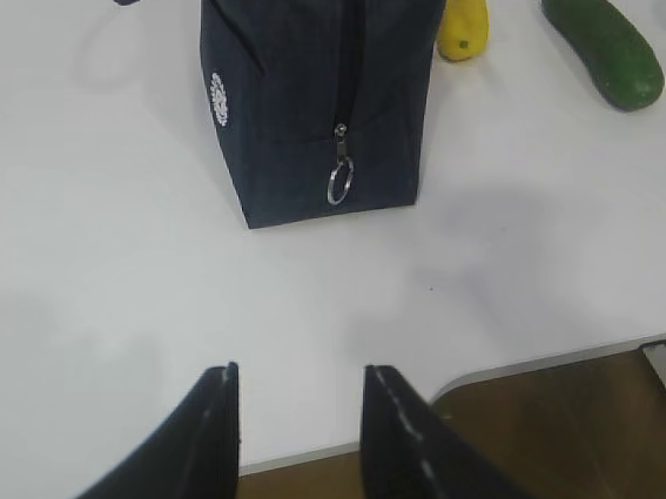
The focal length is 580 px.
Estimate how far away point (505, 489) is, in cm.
8.0
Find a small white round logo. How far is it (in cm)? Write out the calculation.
Location: (217, 92)
Edges: (215, 73), (224, 126)
Size in the image = √((224 - 215)² + (126 - 73)²) = 54 px
Actual size ≈ 3.6 cm
Distance = focal length × actual size / size in the image = 580 × 3.6 / 54 = 38.7 cm
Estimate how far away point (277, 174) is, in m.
0.39
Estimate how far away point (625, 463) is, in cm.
37.3
